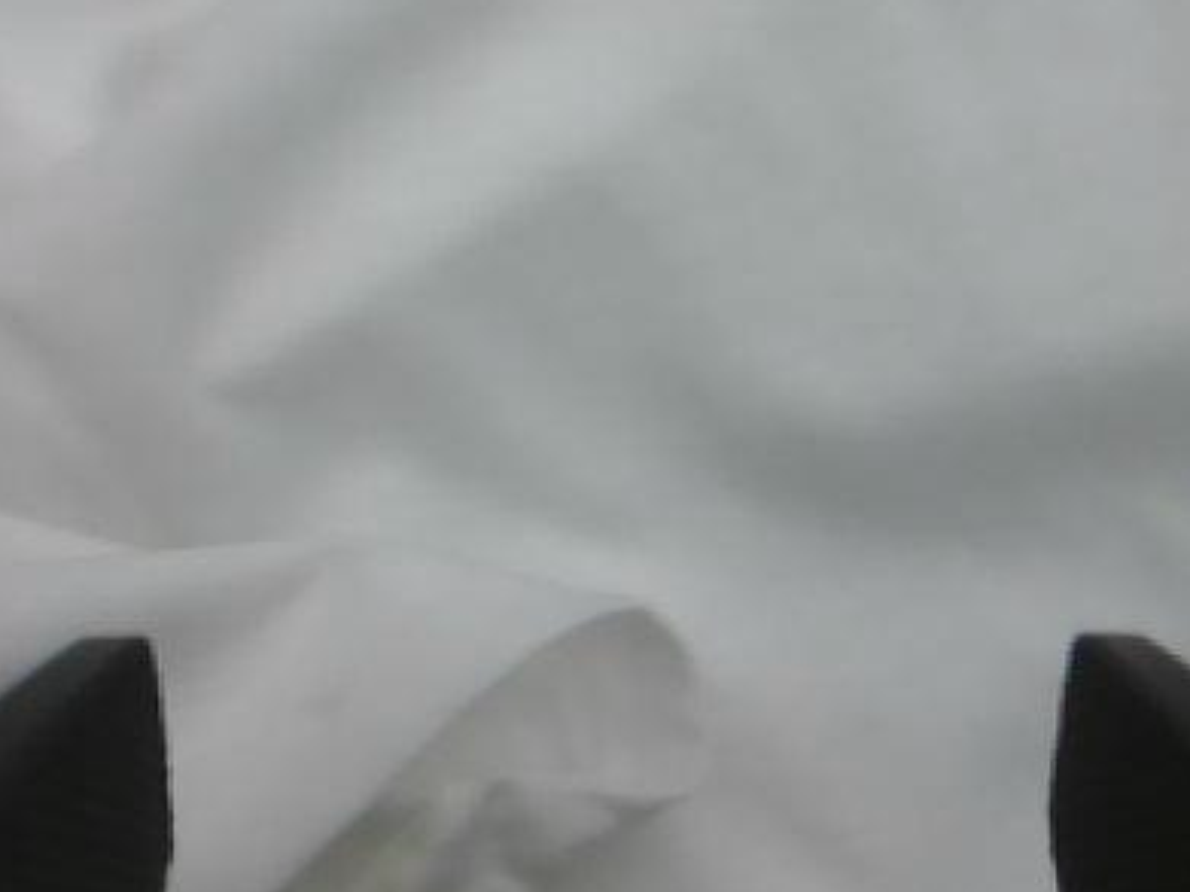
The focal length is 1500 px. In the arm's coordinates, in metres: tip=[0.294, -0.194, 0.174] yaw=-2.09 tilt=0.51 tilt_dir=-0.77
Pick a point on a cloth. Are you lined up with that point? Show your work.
Cloth: at (381, 199)
Where the gripper would land: (531, 660)
Error right in the image ~ -0.021 m
Error up in the image ~ 0.064 m
Image right, in the arm's axes = (cos(yaw), sin(yaw)) = (cos(-2.09), sin(-2.09)) = (-0.496, -0.868)
Image up, in the arm's axes = (-sin(yaw), cos(yaw)) = (0.868, -0.496)
Move = error right * image right + error up * image up = -0.021 * (-0.496, -0.868) + 0.064 * (0.868, -0.496) = (0.066, -0.014) m
Target = tip + move = (0.294, -0.194) + (0.066, -0.014) = (0.360, -0.208) m
Distance to move = sqrt(0.066**2 + (-0.014)**2) = 0.067 m
Lined up (within 0.02 m)? 0.067 >= 0.02, so no
